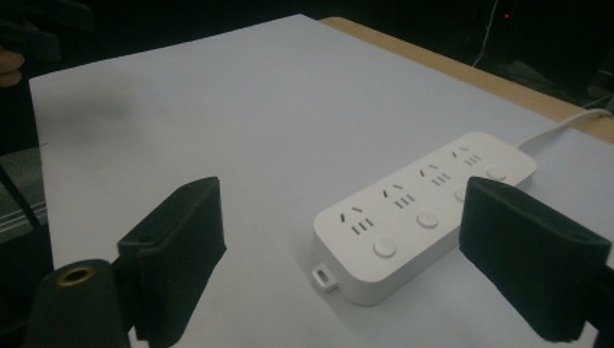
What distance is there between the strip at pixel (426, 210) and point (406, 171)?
~4.3 centimeters

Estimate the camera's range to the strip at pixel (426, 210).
Roughly 23.2 centimeters from the viewpoint.

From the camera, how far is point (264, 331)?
Its depth is about 20.2 centimeters.

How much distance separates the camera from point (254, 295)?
Somewhere near 22.0 centimeters.

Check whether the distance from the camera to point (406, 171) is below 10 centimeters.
no

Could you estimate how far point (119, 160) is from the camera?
Approximately 33.1 centimeters.

